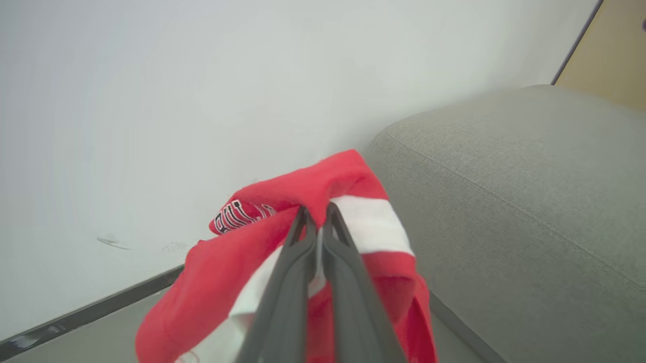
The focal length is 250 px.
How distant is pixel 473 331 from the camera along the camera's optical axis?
1.332ft

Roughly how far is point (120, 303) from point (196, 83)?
0.47 m

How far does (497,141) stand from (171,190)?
563mm

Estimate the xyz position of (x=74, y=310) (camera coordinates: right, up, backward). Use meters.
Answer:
(-0.464, -0.256, -0.434)

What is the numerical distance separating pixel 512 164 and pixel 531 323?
22.4cm

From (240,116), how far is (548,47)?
141.8 cm

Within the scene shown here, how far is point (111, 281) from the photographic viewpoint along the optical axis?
0.45 meters

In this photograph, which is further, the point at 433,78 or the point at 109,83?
the point at 433,78

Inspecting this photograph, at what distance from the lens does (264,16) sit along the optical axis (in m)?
0.35

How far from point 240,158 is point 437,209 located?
35.9 centimetres

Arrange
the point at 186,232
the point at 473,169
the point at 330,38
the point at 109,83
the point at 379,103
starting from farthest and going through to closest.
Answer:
the point at 379,103
the point at 186,232
the point at 330,38
the point at 473,169
the point at 109,83

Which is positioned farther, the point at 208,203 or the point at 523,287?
the point at 208,203

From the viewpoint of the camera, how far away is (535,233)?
1.013ft

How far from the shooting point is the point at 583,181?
13.32 inches

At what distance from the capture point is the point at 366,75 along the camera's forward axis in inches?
20.90

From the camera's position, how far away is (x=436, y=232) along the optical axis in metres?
0.41

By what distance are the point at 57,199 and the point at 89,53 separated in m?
0.21

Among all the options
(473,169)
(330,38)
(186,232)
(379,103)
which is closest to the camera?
(473,169)

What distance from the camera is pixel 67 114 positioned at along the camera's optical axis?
0.29 m

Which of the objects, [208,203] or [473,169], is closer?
[473,169]

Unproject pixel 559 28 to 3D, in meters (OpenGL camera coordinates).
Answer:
(1.054, 0.648, -1.031)

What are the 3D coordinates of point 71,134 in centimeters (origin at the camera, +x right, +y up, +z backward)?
(-31.8, 5.1, -29.9)

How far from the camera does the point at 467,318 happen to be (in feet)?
1.33
